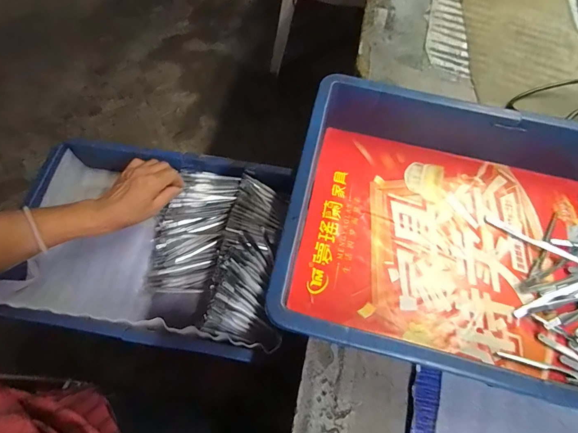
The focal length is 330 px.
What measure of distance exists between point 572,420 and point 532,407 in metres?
0.033

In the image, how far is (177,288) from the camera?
0.497 metres

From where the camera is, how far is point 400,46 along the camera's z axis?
54.1 centimetres

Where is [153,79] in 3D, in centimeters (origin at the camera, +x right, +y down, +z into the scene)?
(-60.2, -60.4, 139.7)

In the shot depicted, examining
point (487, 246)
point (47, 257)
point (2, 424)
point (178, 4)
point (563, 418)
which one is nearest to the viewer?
point (2, 424)

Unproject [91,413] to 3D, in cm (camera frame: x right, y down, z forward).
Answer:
(-23.2, 23.1, 36.5)

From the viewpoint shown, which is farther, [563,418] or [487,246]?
[487,246]

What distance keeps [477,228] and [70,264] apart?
581mm

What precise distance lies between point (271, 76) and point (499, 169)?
1097 millimetres

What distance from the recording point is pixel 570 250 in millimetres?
397

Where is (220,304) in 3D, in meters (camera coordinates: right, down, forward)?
(-0.095, 0.120, 0.443)

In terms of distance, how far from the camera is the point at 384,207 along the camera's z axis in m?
0.399

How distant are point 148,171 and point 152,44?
4.351ft

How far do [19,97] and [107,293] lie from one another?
4.769 ft

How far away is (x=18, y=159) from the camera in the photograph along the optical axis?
46.64 inches

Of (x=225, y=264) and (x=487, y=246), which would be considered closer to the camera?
(x=487, y=246)

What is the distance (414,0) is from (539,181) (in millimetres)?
385

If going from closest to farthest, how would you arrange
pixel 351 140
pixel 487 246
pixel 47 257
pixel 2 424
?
1. pixel 2 424
2. pixel 487 246
3. pixel 351 140
4. pixel 47 257

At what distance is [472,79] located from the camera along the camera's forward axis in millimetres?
524

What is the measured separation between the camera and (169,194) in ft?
1.589

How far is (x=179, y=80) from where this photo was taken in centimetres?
140.5

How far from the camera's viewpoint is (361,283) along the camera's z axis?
14.04 inches

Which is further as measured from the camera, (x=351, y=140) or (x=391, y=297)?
(x=351, y=140)
